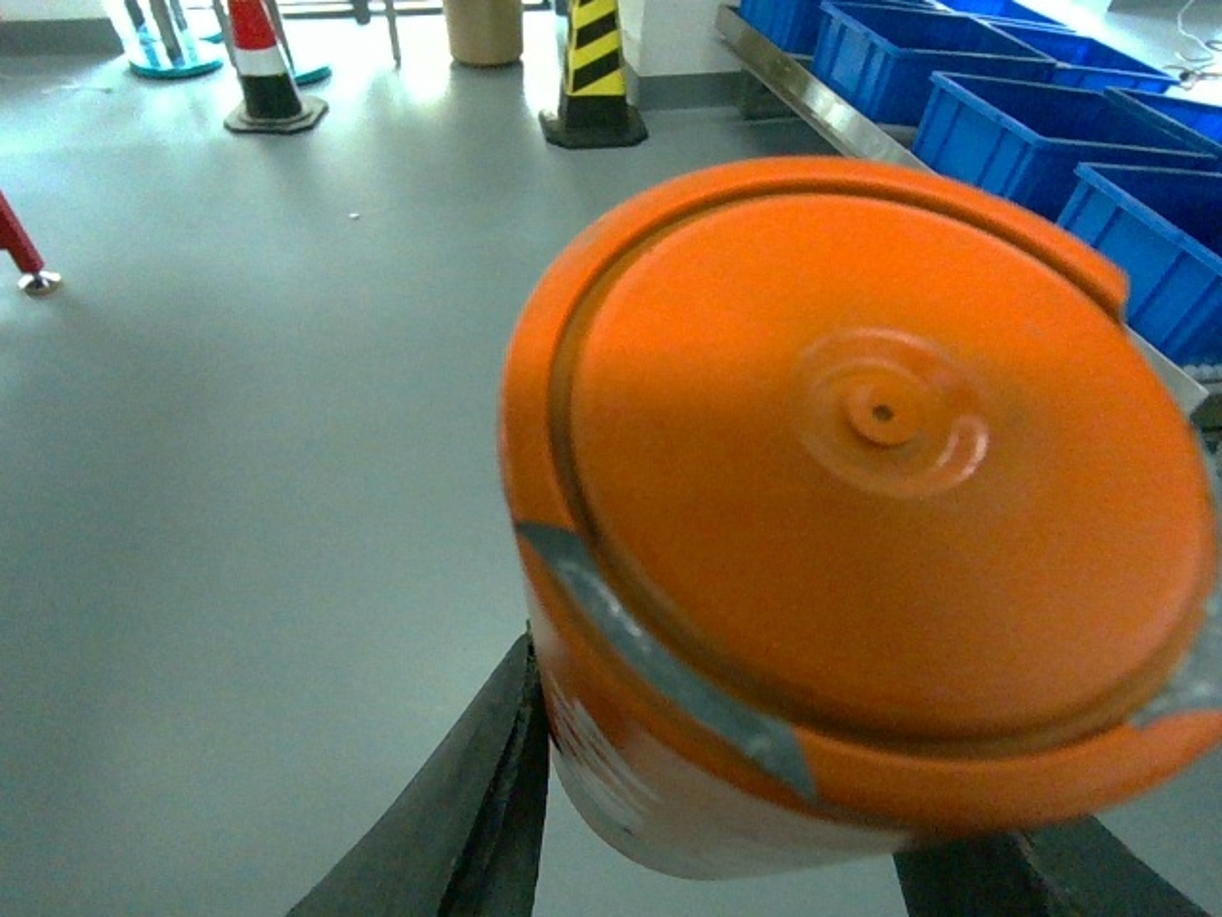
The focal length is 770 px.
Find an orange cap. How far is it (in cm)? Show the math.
Location: (837, 405)
Endpoints: (758, 707), (982, 194)
Size in the image = √((982 - 758)² + (707 - 194)²) = 560 px
Real size ≈ 5.3 cm
Distance = focal length × real size / size in the image = 770 × 5.3 / 560 = 7.3 cm
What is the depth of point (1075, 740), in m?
0.07
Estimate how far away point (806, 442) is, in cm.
7.4
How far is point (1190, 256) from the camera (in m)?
1.10
